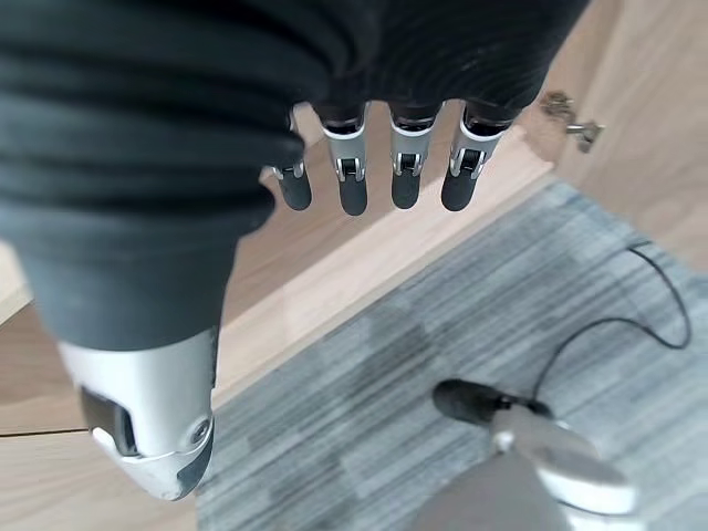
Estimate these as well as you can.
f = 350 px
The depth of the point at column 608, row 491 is 10.8in.
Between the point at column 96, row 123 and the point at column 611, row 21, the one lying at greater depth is the point at column 611, row 21.
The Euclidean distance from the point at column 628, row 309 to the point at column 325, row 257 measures 20.3in.
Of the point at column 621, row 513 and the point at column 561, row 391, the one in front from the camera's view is the point at column 621, row 513.
